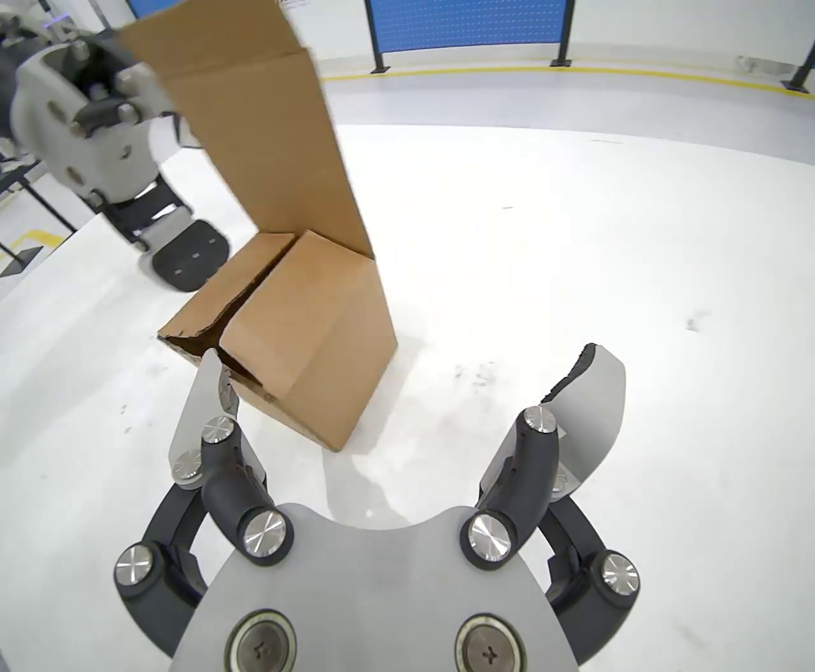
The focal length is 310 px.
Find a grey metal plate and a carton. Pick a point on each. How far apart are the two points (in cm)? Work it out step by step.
Grey metal plate: at (374, 601), depth ≈ 5.0 cm
Carton: at (295, 314), depth ≈ 12.9 cm
Gap across the image ≈ 6.5 cm
Depth gap = 12.9 − 5.0 = 7.9 cm
Total distance = √(gap across the image² + depth gap²) = √(6.5² + 7.9²) = 10.2 cm
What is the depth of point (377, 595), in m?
0.051
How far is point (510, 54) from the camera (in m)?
2.114
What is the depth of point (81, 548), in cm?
17.0
